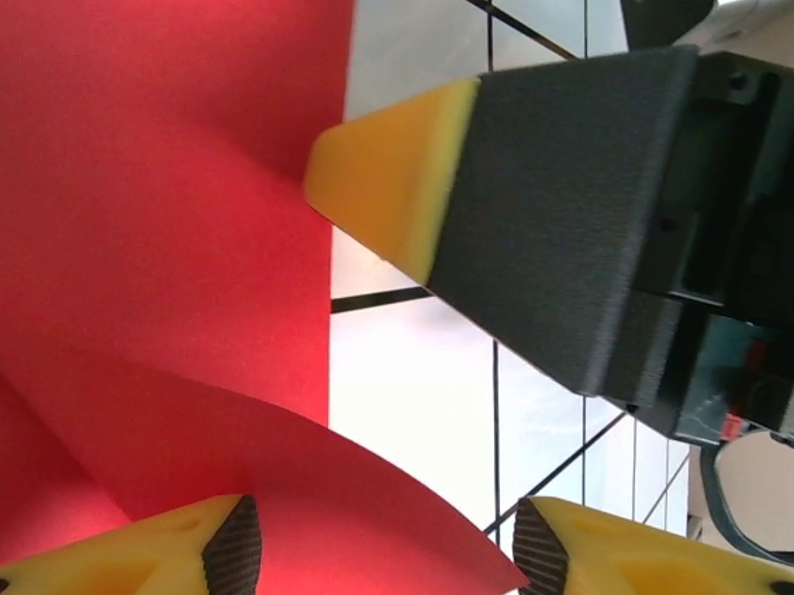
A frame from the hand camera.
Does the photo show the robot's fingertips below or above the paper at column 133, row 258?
Below

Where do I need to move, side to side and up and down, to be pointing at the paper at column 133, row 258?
Left by 4.9 cm, up by 3.6 cm

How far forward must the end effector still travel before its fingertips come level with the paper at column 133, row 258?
About 3.1 cm

